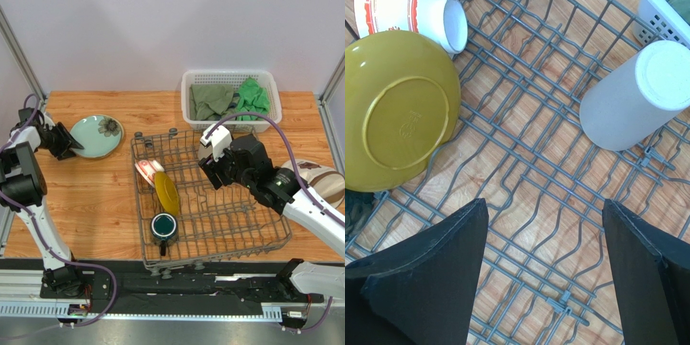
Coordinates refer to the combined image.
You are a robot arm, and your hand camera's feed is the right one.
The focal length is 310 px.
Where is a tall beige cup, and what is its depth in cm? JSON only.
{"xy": [640, 93], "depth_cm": 25.0}
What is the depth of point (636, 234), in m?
0.097
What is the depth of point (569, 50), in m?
0.393
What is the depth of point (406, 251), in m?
0.084
